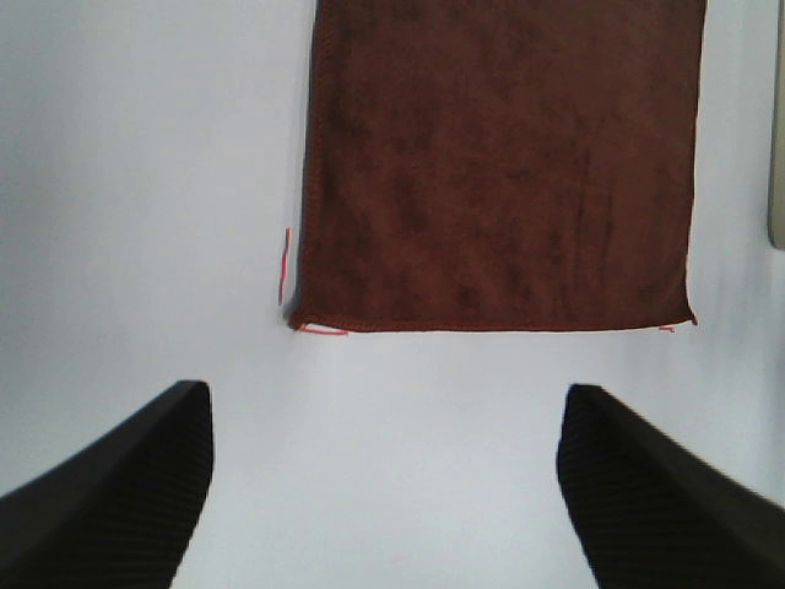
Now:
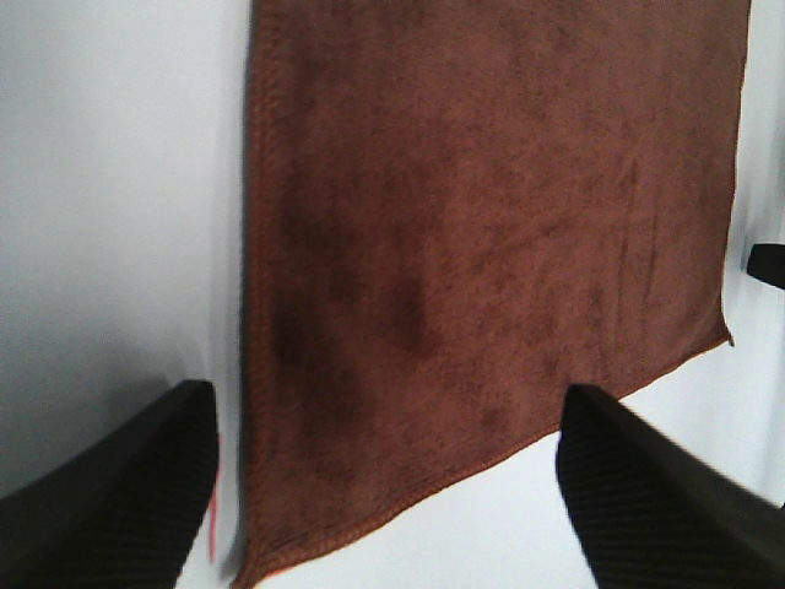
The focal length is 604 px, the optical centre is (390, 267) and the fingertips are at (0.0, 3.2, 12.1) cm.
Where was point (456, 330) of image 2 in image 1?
[438, 220]
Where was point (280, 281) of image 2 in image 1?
[326, 148]
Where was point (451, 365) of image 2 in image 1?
[435, 243]
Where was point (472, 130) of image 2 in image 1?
[452, 93]
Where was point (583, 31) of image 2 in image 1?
[537, 46]
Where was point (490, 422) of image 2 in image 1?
[464, 297]
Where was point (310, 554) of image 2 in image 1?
[337, 324]
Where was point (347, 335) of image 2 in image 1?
[365, 194]
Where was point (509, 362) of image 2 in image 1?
[480, 259]
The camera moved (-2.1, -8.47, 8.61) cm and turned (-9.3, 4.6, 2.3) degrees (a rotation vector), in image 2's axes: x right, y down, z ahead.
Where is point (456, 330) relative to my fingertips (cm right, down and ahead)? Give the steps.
Match in image 1: (438, 220)
Lens distortion: small
Corrected for the turn = (438, 220) rotated by (9.3, -4.6, -2.3) degrees = (386, 119)
Disparity in y = 119 - 330 = -211 px
Pixels from centre = 119 - 267 = -148 px
Depth = (focal length × move down - pixels from centre × move ahead) / disparity = (604 × (-8.47) - (-148) × 8.61) / (-211) = (-5115.88 - (-1274.28)) / (-211) = -3841.6 / (-211) = 18.2 cm
Right of the camera = (x - centre x) × depth / focal length = (456 - 390) × 18.2 / 604 = 2.0 cm
Down from the camera = (y - centre y) × depth / focal length = (330 - 267) × 18.2 / 604 = 1.9 cm
From the fingertips = (right, down, depth) - fingertips = (2.0, 1.9, 18.2) - (0.0, 3.2, 12.1) = (2.0, -1.3, 6.1) cm
Would closing now pinch that exact spot? no
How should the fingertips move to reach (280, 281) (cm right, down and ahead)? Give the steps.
Match in image 1: (326, 148)
Lens distortion: small
Corrected for the turn = (326, 148) rotated by (9.3, -4.6, -2.3) degrees = (265, 43)
Disparity in y = 43 - 281 = -238 px
Pixels from centre = 43 - 267 = -224 px
Depth = (focal length × move down - pixels from centre × move ahead) / disparity = (604 × (-8.47) - (-224) × 8.61) / (-238) = (-5115.88 - (-1928.64)) / (-238) = -3187.24 / (-238) = 13.4 cm
Right of the camera = (x - centre x) × depth / focal length = (280 - 390) × 13.4 / 604 = -2.4 cm
Down from the camera = (y - centre y) × depth / focal length = (281 - 267) × 13.4 / 604 = 0.3 cm
From the fingertips = (right, down, depth) - fingertips = (-2.4, 0.3, 13.4) - (0.0, 3.2, 12.1) = (-2.4, -2.9, 1.3) cm
Would closing now pinch that exact spot? no
